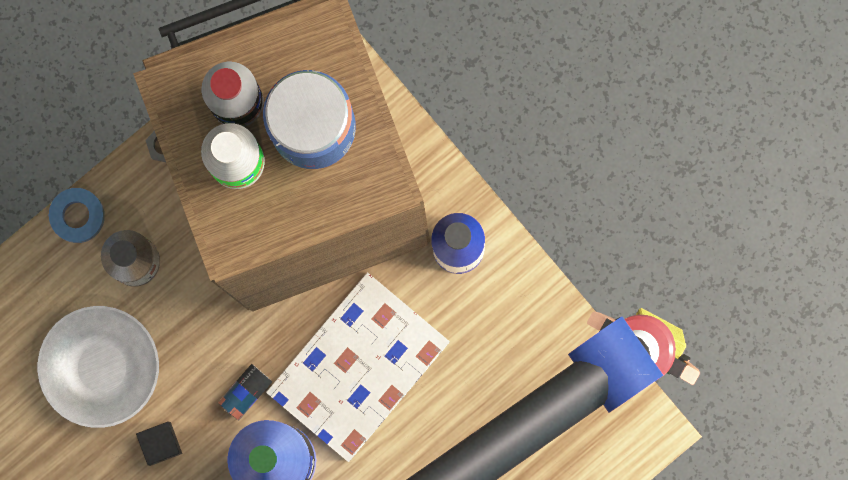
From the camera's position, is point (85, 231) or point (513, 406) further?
point (85, 231)

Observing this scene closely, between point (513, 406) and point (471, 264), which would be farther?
point (471, 264)

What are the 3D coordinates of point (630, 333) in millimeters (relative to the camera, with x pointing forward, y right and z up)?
(3317, 210, -95)

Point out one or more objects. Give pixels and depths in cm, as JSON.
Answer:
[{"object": "battery", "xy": [245, 392], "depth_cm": 382.5}]

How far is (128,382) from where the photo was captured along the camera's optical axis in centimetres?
385.6

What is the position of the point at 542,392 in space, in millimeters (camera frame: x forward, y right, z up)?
(3294, 120, -154)

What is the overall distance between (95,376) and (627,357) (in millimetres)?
817

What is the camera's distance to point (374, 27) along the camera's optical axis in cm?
458.8

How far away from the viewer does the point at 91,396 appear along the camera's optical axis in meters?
3.85

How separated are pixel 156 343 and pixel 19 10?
896 mm

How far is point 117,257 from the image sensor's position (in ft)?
12.25

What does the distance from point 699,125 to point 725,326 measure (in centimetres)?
28.5

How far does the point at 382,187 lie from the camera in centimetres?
330.7

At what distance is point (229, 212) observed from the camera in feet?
10.85

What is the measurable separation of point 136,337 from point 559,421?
2.420 feet

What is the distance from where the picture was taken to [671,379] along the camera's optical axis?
4546 millimetres

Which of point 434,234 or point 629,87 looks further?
point 629,87

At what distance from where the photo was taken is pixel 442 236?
370.2cm
